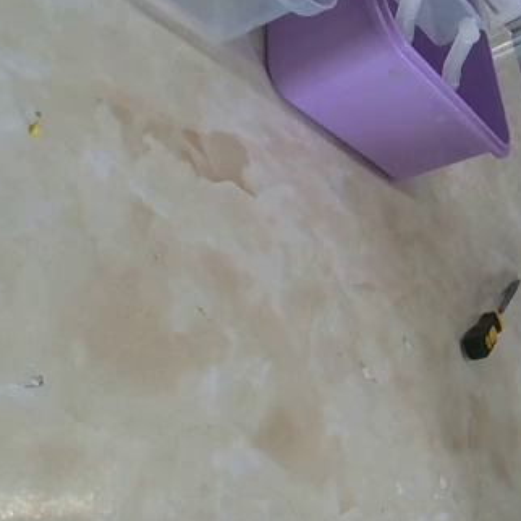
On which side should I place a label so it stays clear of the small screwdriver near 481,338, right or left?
Left.
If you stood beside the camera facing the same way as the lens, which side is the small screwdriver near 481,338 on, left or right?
Right.
